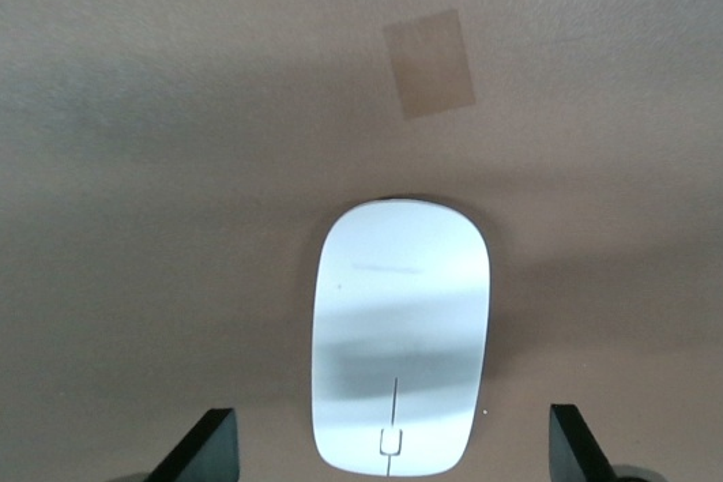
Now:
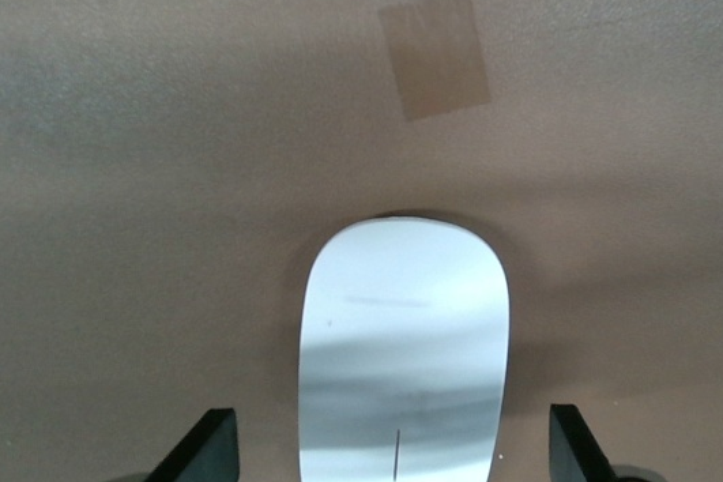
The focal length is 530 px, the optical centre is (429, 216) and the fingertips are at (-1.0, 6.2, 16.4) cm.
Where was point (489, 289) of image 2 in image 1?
[473, 262]
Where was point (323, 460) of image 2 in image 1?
[332, 409]
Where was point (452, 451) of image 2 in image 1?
[440, 403]
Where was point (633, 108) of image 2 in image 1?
[595, 110]
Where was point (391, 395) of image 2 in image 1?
[390, 352]
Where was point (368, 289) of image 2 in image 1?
[372, 259]
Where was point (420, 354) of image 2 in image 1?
[414, 317]
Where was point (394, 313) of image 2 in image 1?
[393, 280]
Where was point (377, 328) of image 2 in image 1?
[379, 293]
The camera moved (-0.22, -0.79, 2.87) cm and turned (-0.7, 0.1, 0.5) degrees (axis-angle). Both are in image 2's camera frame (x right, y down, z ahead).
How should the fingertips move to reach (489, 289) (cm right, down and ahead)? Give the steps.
Match in image 1: (473, 262)
Lens distortion: small
With the camera's turn undone = (473, 262) rotated by (0.7, -0.1, -0.5) degrees = (472, 255)
Shift in y = 255 - 289 = -34 px
Pixels from centre = 255 - 216 = 39 px
Depth = (focal length * move down - pixels from centre * move ahead) / shift = (530 * (-0.79) - 39 * 2.87) / (-34) = (-418.7 - 111.93) / (-34) = -530.63 / (-34) = 15.6 cm
Right of the camera = (x - centre x) * depth / focal length = (489 - 429) * 15.6 / 530 = 1.8 cm
Down from the camera = (y - centre y) * depth / focal length = (289 - 216) * 15.6 / 530 = 2.1 cm
Offset = (right, down, depth) - fingertips = (1.8, 2.1, 15.6) - (-1.0, 6.2, 16.4) = (2.8, -4.1, -0.8) cm
Is that point where the fingertips would close? no
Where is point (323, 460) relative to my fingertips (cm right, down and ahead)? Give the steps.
Match in image 1: (332, 409)
Lens distortion: small
With the camera's turn undone = (332, 409) rotated by (0.7, -0.1, -0.5) degrees = (333, 403)
Shift in y = 403 - 460 = -57 px
Pixels from centre = 403 - 216 = 187 px
Depth = (focal length * move down - pixels from centre * move ahead) / shift = (530 * (-0.79) - 187 * 2.87) / (-57) = (-418.7 - 536.69) / (-57) = -955.39 / (-57) = 16.8 cm
Right of the camera = (x - centre x) * depth / focal length = (323 - 429) * 16.8 / 530 = -3.4 cm
Down from the camera = (y - centre y) * depth / focal length = (460 - 216) * 16.8 / 530 = 7.7 cm
Offset = (right, down, depth) - fingertips = (-3.4, 7.7, 16.8) - (-1.0, 6.2, 16.4) = (-2.4, 1.5, 0.4) cm
Is that point where the fingertips would close? maybe
